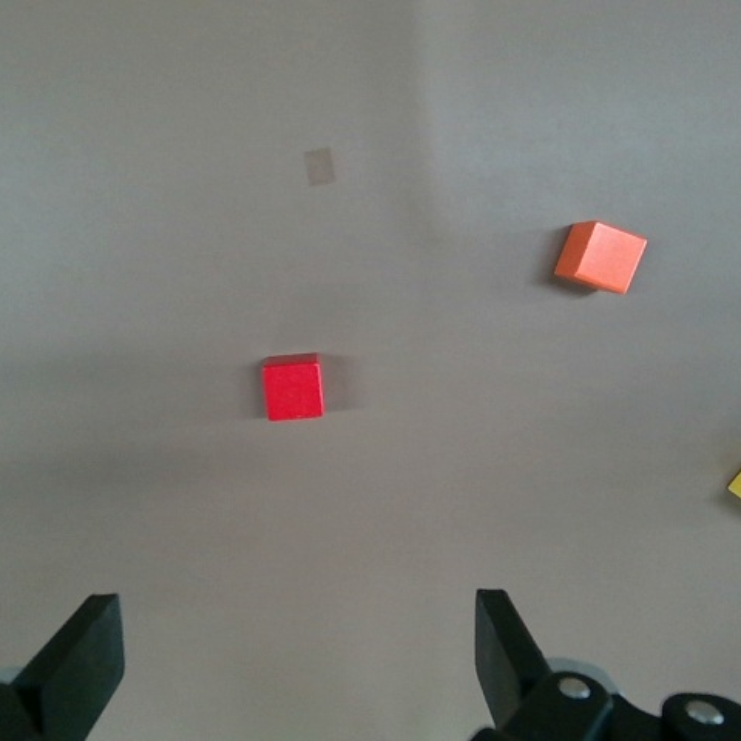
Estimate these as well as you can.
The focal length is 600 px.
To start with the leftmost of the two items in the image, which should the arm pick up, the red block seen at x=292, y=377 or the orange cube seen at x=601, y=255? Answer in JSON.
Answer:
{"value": "the red block"}
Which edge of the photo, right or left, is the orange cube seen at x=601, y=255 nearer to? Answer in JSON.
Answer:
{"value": "right"}
